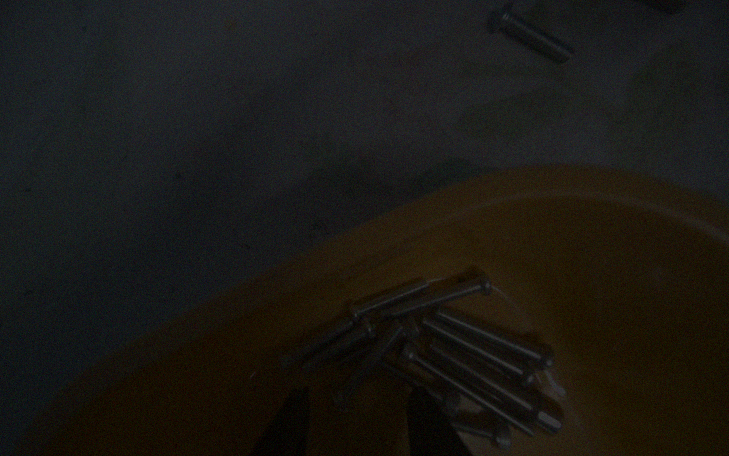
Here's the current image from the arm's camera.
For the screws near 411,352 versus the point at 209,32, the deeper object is the point at 209,32.
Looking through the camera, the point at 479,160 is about 4.4 inches away.
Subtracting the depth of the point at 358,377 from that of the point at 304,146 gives 0.8 inches.
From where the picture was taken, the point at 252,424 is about 3.9 inches away.
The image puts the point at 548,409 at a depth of 3.6 inches.
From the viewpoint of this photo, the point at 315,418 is 3.9 inches away.
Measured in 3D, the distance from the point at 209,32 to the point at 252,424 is 6.5 inches.
